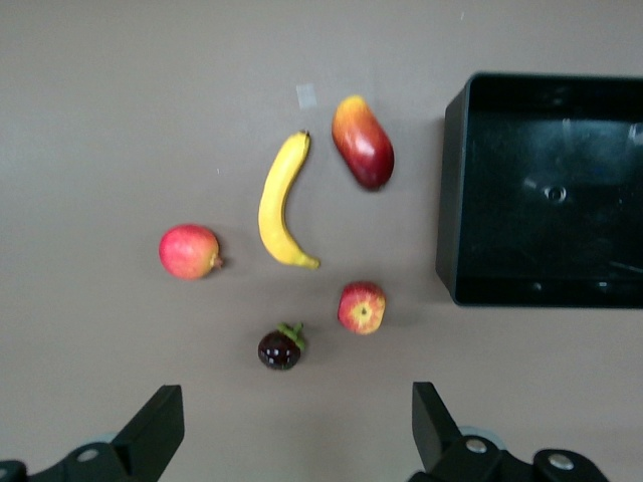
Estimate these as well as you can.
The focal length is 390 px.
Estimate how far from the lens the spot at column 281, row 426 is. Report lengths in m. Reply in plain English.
Depth: 0.62 m.

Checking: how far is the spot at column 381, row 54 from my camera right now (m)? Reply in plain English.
Approximately 0.52 m.

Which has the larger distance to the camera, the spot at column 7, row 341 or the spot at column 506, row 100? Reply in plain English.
That would be the spot at column 7, row 341.

